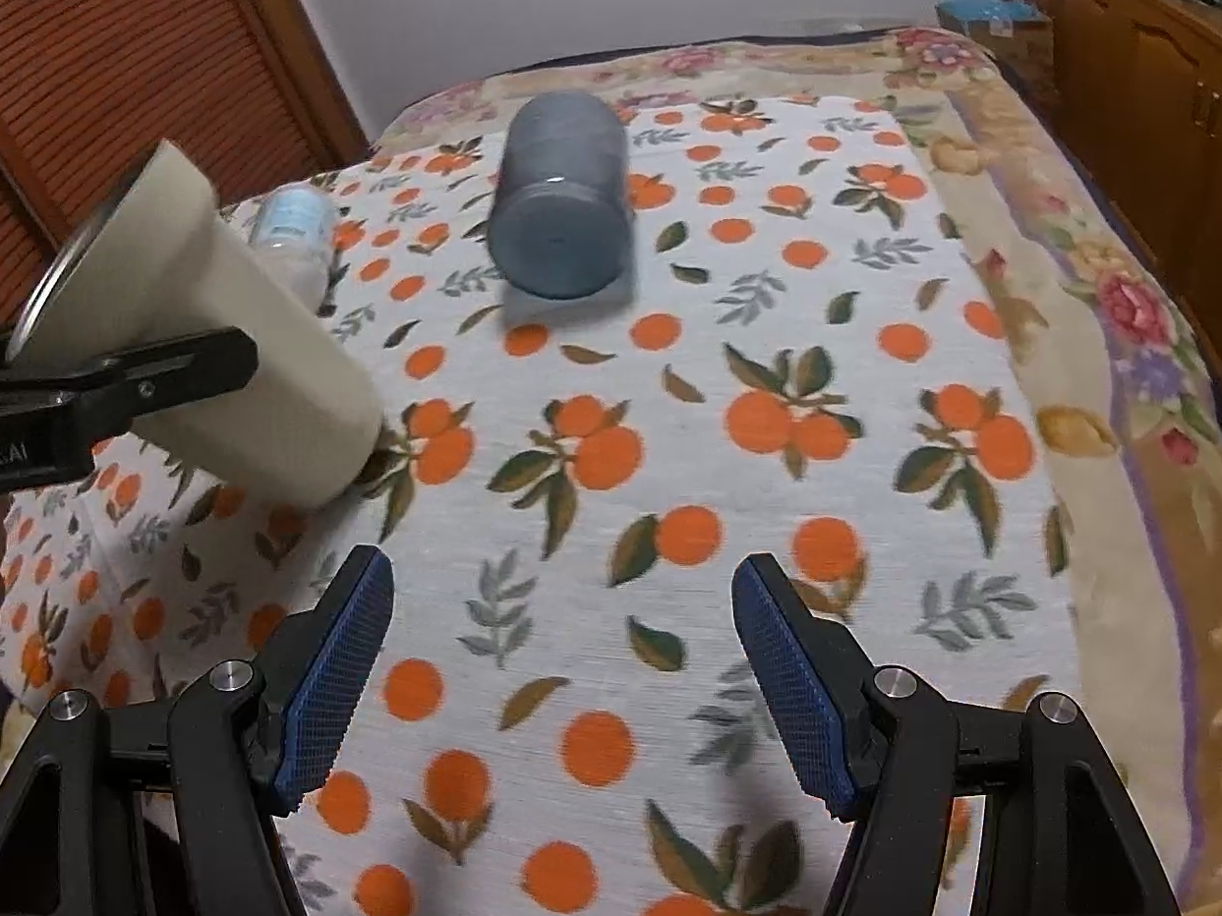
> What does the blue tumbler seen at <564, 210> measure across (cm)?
5.8cm
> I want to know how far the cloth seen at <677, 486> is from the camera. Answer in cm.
19.4cm
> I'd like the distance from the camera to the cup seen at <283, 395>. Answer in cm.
18.4cm
